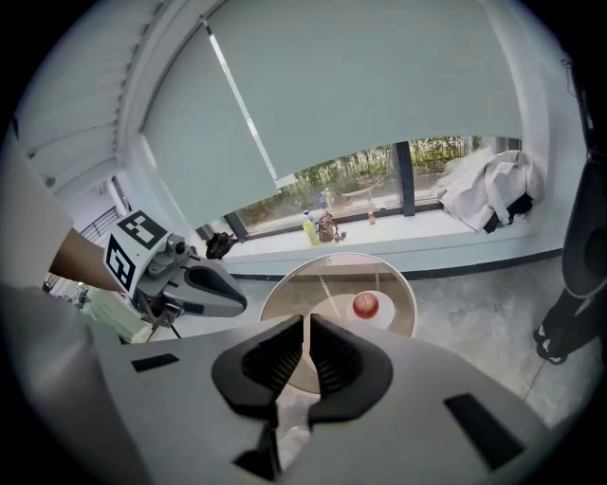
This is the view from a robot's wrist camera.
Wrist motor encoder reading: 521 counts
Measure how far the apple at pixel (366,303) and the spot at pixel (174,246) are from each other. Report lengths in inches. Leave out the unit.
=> 19.2
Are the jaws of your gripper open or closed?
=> Closed, or very nearly so
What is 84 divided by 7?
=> 84 divided by 7 is 12.
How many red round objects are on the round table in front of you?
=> There is one red round object on the table.
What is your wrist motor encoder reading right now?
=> My wrist motor encoder reads 521 counts.
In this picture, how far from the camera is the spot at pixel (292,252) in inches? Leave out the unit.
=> 47.2
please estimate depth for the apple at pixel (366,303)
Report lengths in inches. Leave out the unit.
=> 16.2
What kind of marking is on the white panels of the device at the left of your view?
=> Black and white square marker patterns
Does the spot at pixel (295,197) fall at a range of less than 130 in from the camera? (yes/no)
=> Yes
